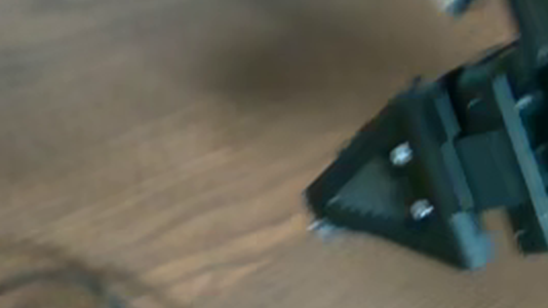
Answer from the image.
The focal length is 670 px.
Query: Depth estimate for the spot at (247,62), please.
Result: Roughly 52 centimetres.
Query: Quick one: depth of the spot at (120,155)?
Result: Roughly 46 centimetres.
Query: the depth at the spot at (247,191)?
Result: Roughly 48 centimetres.
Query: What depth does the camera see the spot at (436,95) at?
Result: Roughly 22 centimetres.
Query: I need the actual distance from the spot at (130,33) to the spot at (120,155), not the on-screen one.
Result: Roughly 10 centimetres.
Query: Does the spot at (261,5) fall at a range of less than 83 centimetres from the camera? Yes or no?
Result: Yes.
